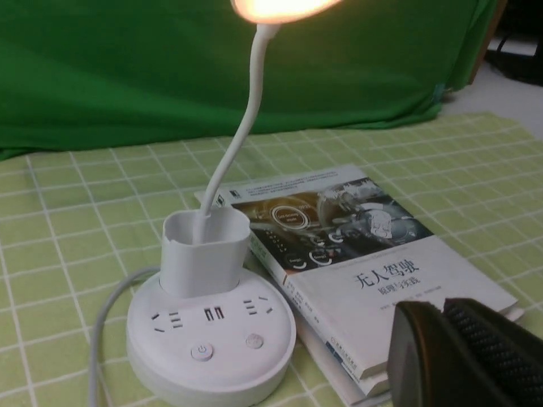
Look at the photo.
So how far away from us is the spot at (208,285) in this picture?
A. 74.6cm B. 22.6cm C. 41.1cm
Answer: C
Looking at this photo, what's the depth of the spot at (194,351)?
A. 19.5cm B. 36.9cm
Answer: B
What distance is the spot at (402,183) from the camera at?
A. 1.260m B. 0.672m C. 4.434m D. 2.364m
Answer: B
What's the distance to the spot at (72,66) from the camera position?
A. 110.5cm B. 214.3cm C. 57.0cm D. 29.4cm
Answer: C
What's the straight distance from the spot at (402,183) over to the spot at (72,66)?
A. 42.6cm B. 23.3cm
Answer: A
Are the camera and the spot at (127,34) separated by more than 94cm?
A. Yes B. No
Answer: B
